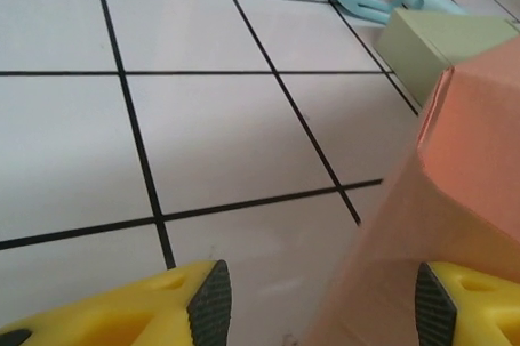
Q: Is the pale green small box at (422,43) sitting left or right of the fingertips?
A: Right.
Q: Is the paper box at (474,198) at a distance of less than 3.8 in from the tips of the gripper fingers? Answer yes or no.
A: Yes.
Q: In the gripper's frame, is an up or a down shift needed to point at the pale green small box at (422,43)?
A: Down.
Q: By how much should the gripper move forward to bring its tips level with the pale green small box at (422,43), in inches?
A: 10.3 in.
